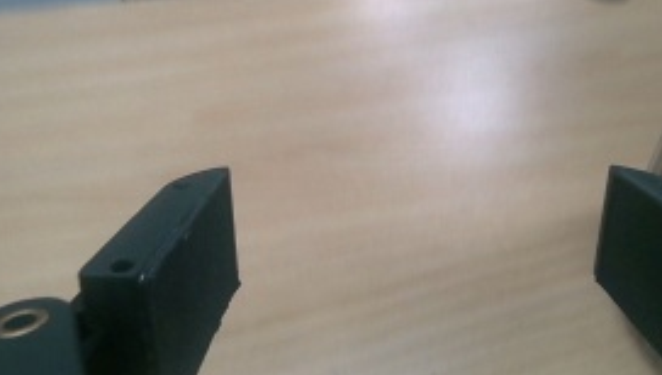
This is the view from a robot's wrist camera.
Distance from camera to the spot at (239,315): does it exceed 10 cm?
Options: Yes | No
Yes
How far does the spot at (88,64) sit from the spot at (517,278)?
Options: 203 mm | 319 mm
319 mm
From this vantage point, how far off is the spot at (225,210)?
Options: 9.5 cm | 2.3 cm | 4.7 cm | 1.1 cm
9.5 cm
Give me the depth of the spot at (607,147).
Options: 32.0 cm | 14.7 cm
32.0 cm
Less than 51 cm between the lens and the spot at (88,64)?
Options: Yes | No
Yes
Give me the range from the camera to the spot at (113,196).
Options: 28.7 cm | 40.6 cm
28.7 cm
